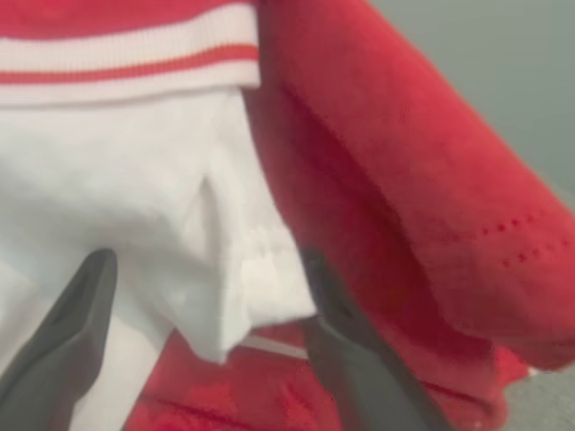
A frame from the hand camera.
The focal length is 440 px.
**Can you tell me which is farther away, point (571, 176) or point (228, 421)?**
point (571, 176)

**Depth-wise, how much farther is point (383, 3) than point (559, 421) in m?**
0.387

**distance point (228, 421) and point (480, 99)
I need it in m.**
0.542

